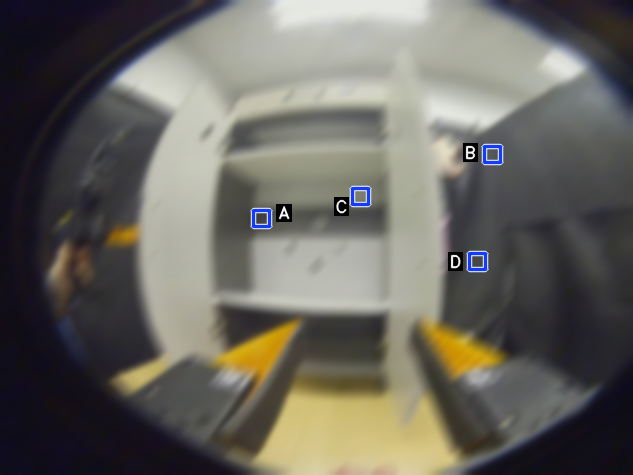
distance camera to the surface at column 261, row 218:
0.81 m.
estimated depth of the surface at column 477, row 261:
0.84 m.
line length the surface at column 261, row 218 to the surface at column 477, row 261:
1.05 m.
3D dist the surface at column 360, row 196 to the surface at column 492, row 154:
0.97 m.
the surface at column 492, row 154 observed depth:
0.84 m.
